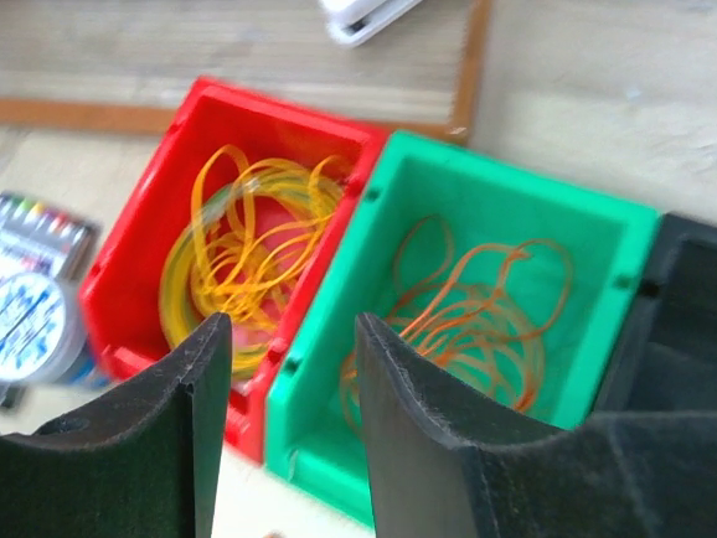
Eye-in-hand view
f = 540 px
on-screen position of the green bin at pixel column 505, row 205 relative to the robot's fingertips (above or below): Above
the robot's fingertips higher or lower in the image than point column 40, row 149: Lower
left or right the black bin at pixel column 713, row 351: Right
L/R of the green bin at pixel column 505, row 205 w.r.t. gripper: Right
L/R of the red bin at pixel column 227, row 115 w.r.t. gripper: Left
